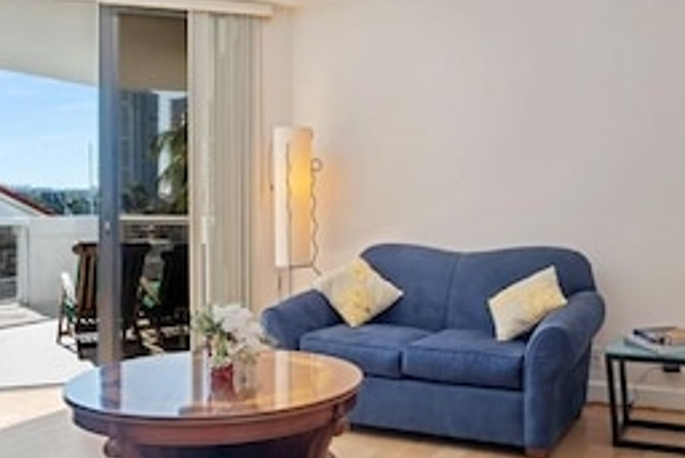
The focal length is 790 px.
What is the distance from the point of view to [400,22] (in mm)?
5174

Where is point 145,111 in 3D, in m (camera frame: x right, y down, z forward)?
(-1.32, -0.80, 5.39)

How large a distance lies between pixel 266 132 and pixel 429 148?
3.93 ft

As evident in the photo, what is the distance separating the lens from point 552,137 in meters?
4.65

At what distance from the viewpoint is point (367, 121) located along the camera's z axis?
17.4 ft

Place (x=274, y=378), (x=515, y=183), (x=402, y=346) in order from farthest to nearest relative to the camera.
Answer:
1. (x=515, y=183)
2. (x=402, y=346)
3. (x=274, y=378)

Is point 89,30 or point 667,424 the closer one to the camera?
point 667,424

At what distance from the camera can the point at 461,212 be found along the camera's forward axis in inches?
195

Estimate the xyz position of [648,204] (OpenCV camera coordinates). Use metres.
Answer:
(1.74, -0.14, 4.38)

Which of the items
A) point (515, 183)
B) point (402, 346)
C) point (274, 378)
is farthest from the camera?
point (515, 183)

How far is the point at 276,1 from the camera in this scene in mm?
5391

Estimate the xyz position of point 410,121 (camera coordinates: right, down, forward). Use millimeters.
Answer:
(458, -701, 5141)

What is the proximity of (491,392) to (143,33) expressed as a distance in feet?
11.1

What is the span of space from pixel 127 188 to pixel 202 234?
1.89 feet

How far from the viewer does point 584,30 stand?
14.9 ft

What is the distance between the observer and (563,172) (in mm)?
4619

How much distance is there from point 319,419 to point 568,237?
244cm

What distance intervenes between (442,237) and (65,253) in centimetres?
263

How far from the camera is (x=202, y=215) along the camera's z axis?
212 inches

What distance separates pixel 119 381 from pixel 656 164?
3.08 metres

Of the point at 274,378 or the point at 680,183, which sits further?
the point at 680,183

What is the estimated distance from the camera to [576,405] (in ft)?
13.3

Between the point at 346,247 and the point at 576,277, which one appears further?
the point at 346,247
